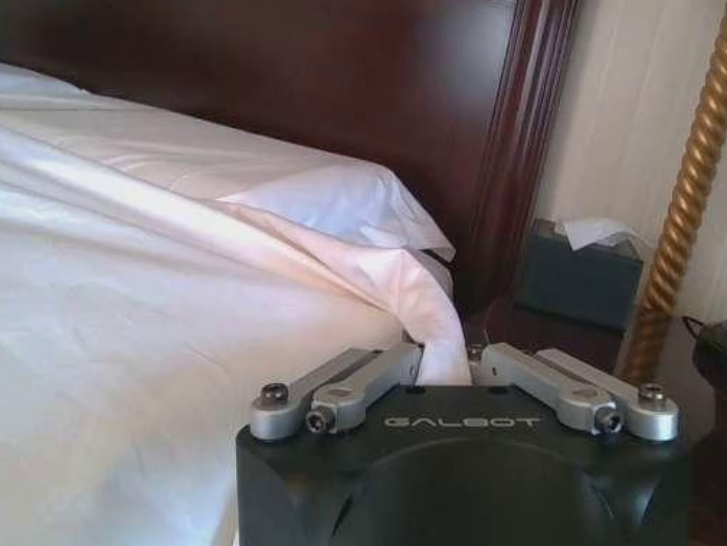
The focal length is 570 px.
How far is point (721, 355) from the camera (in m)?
0.545
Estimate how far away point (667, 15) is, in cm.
78.4
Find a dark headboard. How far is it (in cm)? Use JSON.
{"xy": [373, 9], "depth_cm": 94.1}
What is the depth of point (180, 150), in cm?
69.0
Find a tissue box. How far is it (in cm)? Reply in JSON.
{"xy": [588, 285], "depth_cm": 58.4}
